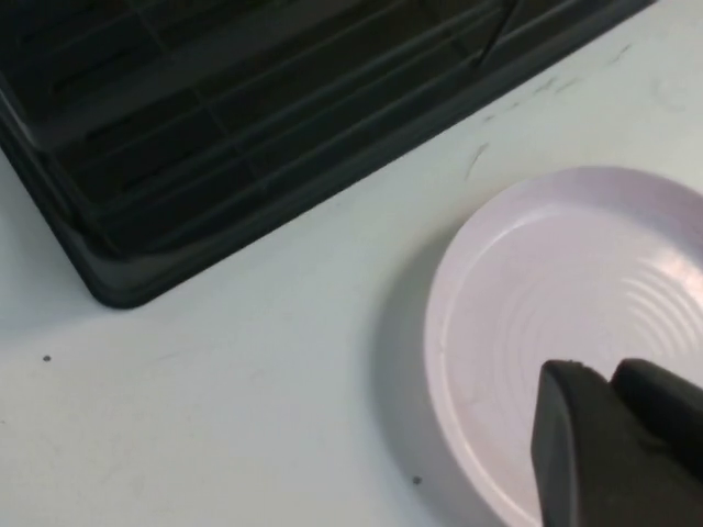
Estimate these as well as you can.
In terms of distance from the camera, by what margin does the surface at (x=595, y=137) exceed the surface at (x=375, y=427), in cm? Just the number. 7.5
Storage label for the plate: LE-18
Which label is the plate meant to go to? The plate should go to LE-18.
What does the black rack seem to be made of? Black plastic
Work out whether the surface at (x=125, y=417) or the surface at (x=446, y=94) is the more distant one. surface at (x=446, y=94)
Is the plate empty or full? The visible part of the plate is empty.
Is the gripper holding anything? No, the gripper doesn't appear to be holding anything.
